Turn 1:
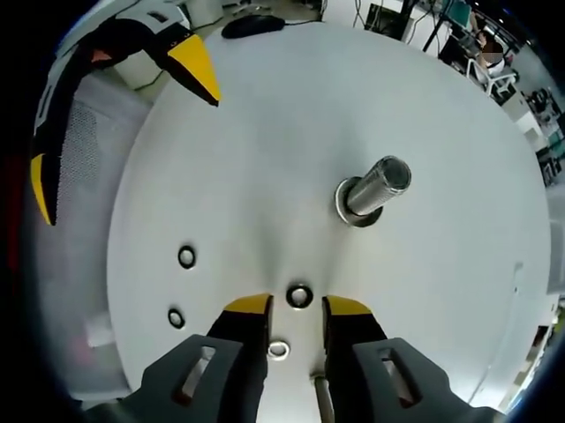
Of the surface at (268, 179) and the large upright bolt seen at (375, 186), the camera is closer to the large upright bolt seen at (375, 186).
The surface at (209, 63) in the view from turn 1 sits seven centimetres from the camera.
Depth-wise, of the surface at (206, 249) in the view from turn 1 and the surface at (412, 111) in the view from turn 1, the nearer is the surface at (206, 249) in the view from turn 1.
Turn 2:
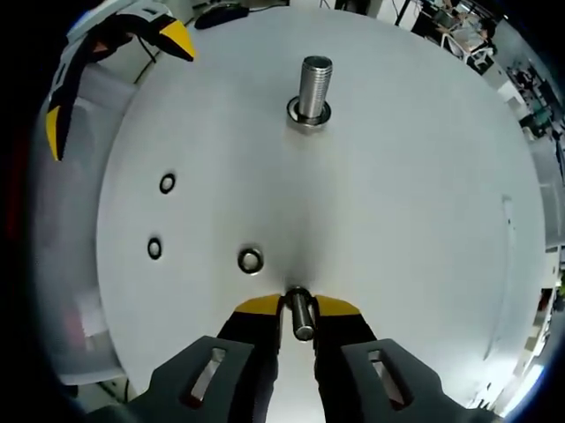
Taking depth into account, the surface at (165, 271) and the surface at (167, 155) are ten centimetres apart.
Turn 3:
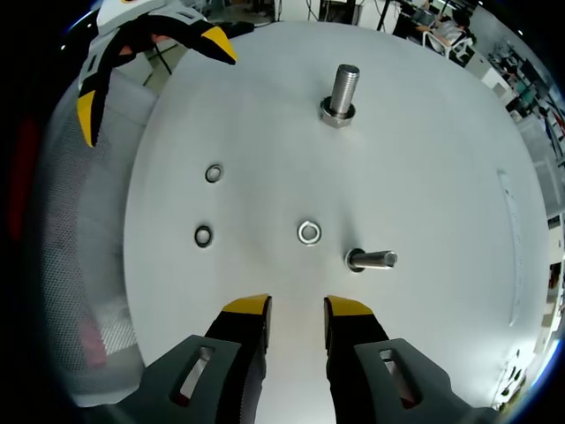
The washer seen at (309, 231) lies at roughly fifteen centimetres from the camera.
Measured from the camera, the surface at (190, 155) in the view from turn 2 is fourteen centimetres away.
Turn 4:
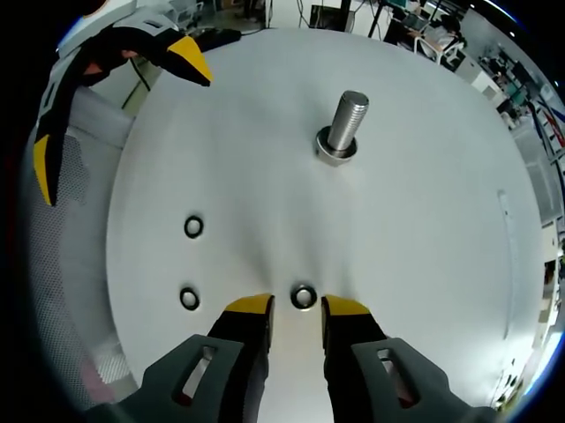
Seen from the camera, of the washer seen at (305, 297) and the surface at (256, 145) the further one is the surface at (256, 145).
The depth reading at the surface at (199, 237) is thirteen centimetres.
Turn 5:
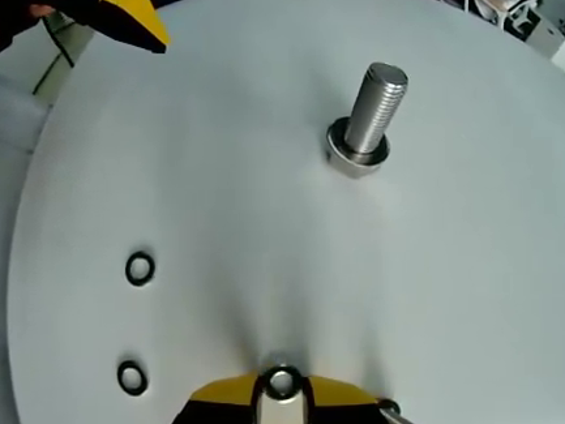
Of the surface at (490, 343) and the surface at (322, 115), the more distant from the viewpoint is the surface at (322, 115).
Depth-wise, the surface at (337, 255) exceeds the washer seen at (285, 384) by three centimetres.
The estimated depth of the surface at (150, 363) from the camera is eleven centimetres.
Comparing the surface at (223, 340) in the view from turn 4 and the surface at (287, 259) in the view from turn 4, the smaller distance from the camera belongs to the surface at (223, 340) in the view from turn 4.
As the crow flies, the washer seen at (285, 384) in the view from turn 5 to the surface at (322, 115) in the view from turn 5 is sixteen centimetres.
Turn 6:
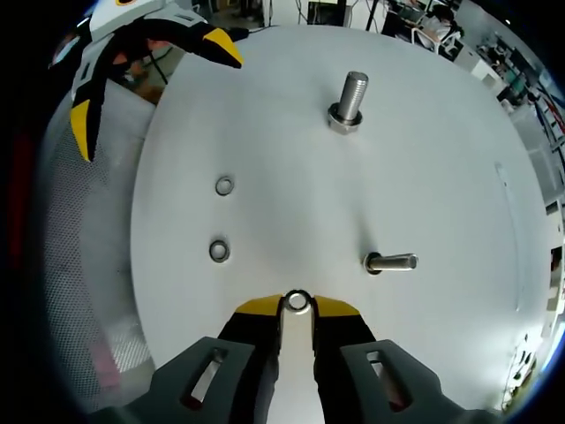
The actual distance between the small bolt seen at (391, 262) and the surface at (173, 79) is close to forty-one centimetres.
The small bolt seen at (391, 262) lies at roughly ten centimetres from the camera.
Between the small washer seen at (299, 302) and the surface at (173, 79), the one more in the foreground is the small washer seen at (299, 302).
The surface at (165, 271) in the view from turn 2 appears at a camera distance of thirteen centimetres.
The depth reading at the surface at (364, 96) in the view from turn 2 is sixteen centimetres.
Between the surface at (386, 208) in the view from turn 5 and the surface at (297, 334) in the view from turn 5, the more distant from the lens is the surface at (386, 208) in the view from turn 5.
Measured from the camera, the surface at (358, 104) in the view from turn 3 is eighteen centimetres away.
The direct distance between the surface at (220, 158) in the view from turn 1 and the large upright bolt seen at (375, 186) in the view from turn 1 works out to twelve centimetres.
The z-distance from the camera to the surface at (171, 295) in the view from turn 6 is thirteen centimetres.
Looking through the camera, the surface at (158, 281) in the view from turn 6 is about fourteen centimetres away.
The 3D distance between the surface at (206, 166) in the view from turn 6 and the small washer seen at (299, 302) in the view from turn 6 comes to fifteen centimetres.
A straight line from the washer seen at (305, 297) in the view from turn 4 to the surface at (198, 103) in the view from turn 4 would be twenty-three centimetres long.
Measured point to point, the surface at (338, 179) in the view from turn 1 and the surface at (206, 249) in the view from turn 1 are eleven centimetres apart.
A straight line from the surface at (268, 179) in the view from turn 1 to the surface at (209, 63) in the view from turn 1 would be ten centimetres long.
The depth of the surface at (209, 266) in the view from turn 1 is thirteen centimetres.
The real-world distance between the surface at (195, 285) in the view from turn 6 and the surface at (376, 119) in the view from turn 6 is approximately twenty-five centimetres.
